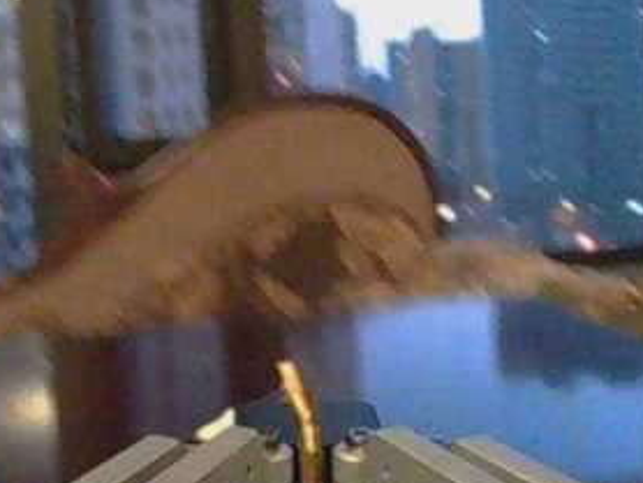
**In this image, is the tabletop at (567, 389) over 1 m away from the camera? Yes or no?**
No.

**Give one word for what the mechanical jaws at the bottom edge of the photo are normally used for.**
Gripping

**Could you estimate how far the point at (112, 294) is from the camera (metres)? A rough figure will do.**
1.8 m.

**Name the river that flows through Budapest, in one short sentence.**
The Danube flows through Budapest.

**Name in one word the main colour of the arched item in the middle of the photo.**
Brown

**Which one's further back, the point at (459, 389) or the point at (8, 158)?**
The point at (8, 158).

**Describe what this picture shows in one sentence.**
A blurry brown, soft-looking item arches across the view above a shiny surface, with gripper jaws at the bottom edge and tall city buildings in the background.

